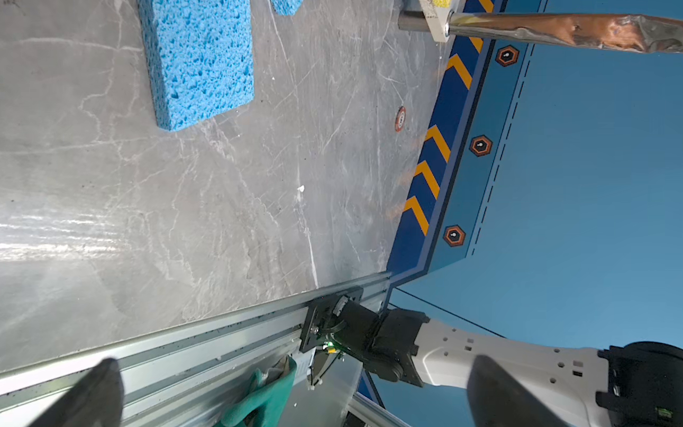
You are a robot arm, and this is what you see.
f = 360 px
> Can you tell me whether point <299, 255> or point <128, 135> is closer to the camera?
point <128, 135>
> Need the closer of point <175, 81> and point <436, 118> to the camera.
point <175, 81>
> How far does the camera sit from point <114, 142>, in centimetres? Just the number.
18.2
